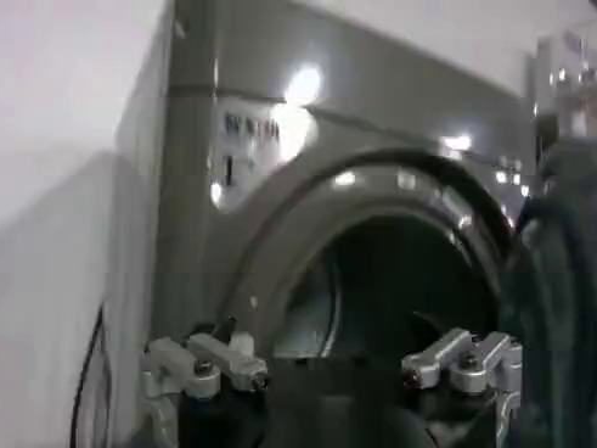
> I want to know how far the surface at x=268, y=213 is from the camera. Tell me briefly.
Roughly 45.5 centimeters.
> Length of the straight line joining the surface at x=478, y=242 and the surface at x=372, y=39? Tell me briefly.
About 35.9 centimeters.
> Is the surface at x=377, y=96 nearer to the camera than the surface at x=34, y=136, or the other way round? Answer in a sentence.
The surface at x=377, y=96 is closer to the camera.
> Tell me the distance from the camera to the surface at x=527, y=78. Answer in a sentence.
The camera is 222.8 centimeters from the surface at x=527, y=78.
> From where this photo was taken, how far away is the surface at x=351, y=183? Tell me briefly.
Looks like 53.1 centimeters.
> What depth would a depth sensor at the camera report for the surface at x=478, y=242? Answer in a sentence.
I'd estimate 65.2 centimeters.
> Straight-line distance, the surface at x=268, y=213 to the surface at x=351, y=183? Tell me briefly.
About 13.6 centimeters, straight-line.
